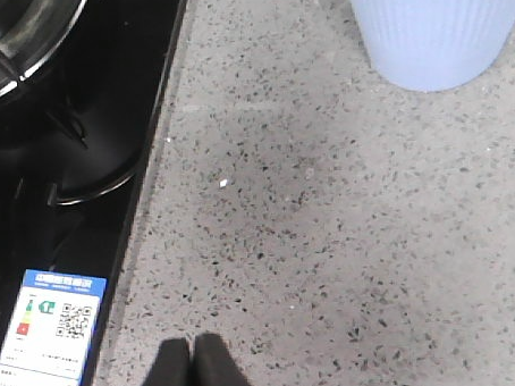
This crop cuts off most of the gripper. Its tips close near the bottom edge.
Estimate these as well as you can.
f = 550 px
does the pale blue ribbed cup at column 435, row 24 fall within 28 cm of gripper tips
yes
